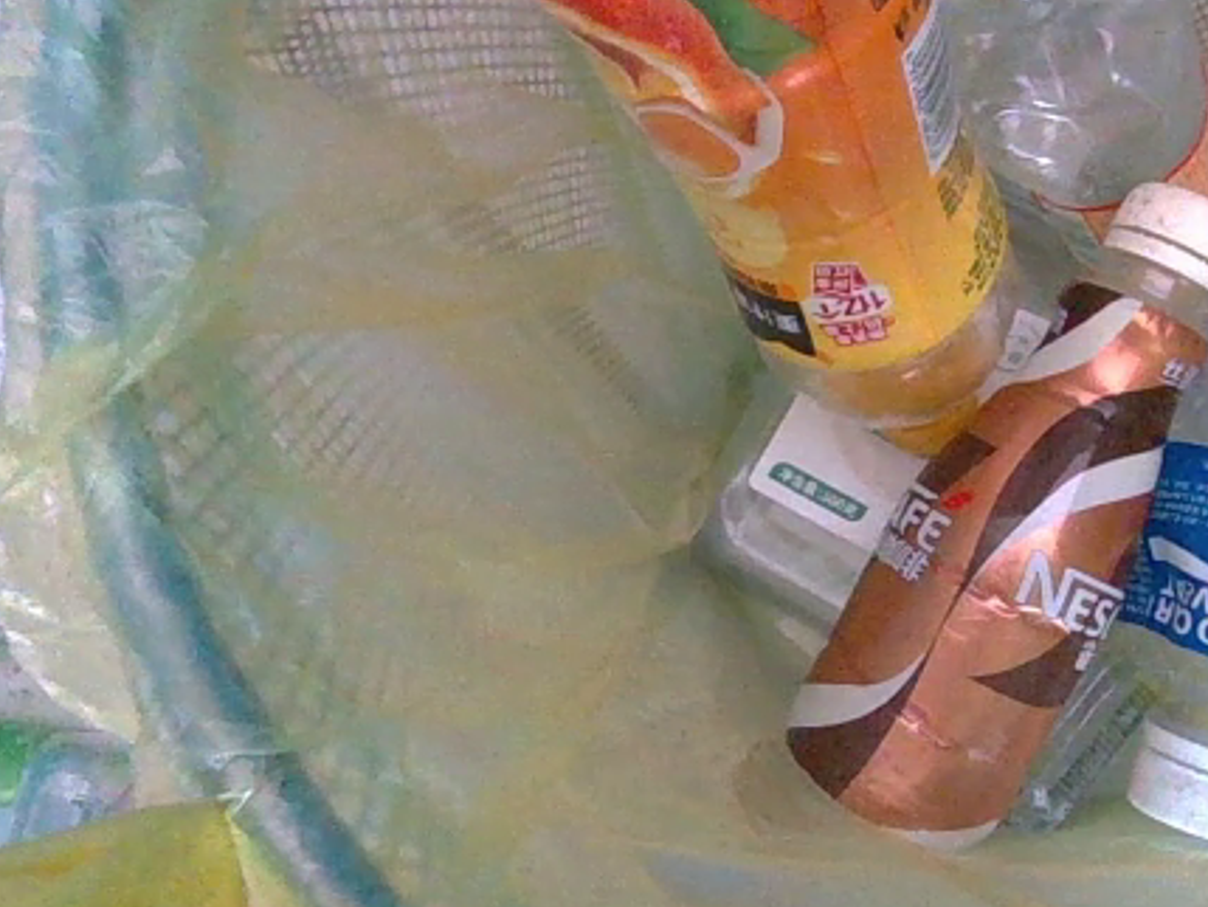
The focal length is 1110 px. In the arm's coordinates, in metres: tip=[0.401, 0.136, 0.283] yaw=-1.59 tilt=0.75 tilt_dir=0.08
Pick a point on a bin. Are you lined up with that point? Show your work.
Bin: at (116, 468)
Going straight down, the gripper lands at: (845, 806)
Gap right in the picture ≈ -0.057 m
Gap up in the picture ≈ 0.033 m
Picture right, in the arm's axes = (cos(yaw), sin(yaw)) = (cos(-1.59), sin(-1.59)) = (-0.019, -1.000)
Picture up, in the arm's axes = (-sin(yaw), cos(yaw)) = (1.000, -0.019)
Move = gap right · picture right + gap up · picture up = -0.057 · (-0.019, -1.000) + 0.033 · (1.000, -0.019) = (0.034, 0.056) m
Target = tip + move = (0.401, 0.136) + (0.034, 0.056) = (0.435, 0.192) m
Distance to move = √(0.034² + 0.056²) = 0.066 m
Lined up (within 0.02 m)? 0.066 ≥ 0.02, so no
